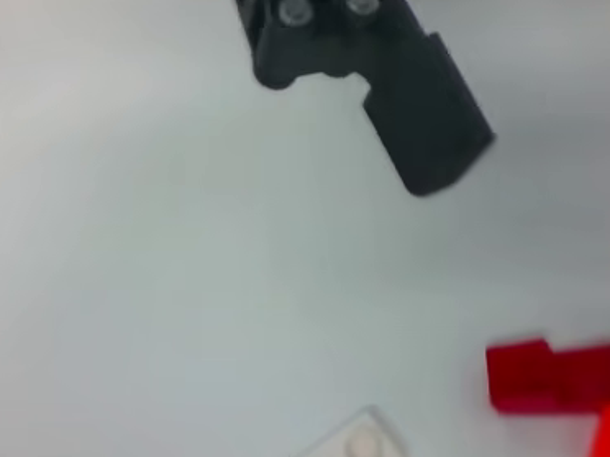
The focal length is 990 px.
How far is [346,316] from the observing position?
276mm

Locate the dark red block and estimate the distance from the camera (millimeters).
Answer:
(587,369), 253 millimeters

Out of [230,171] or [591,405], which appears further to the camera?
[230,171]

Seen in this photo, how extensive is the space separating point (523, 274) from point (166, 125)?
0.391 feet

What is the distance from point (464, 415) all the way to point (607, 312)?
1.95 inches

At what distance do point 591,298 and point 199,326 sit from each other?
0.109 m

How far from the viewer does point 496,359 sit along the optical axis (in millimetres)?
255

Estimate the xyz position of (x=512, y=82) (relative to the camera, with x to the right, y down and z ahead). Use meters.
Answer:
(0.064, -0.045, 0.310)

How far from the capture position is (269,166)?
0.302 metres

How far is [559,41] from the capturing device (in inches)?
12.46

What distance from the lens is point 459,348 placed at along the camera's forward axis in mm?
269

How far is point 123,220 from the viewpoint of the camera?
29.7 centimetres

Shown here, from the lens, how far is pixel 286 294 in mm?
280

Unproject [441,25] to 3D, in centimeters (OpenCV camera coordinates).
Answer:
(4.4, -6.5, 32.4)

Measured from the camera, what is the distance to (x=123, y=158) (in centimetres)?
30.8

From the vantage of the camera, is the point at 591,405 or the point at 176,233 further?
the point at 176,233

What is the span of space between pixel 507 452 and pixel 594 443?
0.85 inches
